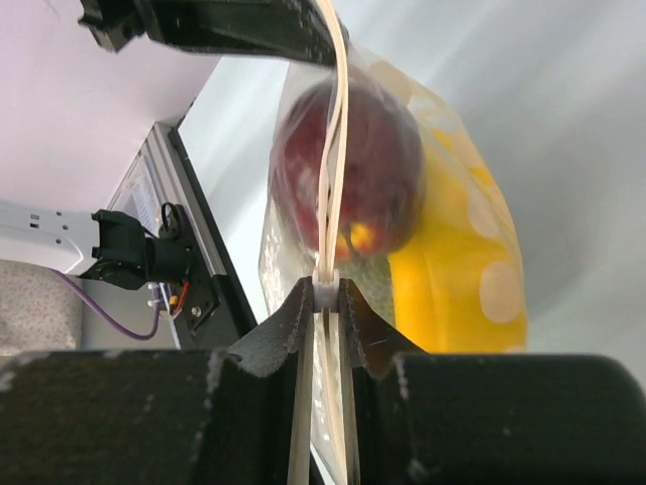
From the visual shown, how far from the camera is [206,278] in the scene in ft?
1.683

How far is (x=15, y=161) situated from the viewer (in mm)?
685

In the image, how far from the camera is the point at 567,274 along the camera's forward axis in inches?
10.64

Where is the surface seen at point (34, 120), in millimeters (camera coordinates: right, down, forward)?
(-486, -208, 648)

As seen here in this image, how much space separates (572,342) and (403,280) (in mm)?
144

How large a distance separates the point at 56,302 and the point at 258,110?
495 millimetres

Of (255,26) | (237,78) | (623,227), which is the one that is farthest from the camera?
(237,78)

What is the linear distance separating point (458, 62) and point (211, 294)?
37.7 cm

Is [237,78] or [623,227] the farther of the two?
[237,78]

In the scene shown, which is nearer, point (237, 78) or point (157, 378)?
point (157, 378)

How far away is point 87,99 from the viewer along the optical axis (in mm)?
655

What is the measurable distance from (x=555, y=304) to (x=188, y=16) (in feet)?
0.928

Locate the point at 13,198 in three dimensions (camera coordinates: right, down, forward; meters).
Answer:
(-0.598, -0.090, 0.744)

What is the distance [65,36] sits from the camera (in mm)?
577

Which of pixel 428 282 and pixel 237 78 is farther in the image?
pixel 237 78

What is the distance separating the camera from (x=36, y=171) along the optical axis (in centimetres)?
71.5

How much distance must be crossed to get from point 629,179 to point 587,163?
0.091 feet

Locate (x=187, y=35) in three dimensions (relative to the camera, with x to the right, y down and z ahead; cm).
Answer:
(-6.7, -10.0, 18.6)

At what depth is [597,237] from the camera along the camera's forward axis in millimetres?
264

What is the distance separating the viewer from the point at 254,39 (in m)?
0.182

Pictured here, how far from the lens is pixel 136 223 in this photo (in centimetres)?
51.7

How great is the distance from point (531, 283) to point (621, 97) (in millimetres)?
143

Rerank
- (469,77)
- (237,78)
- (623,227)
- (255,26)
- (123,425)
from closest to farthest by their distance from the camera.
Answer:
(123,425) < (255,26) < (623,227) < (469,77) < (237,78)
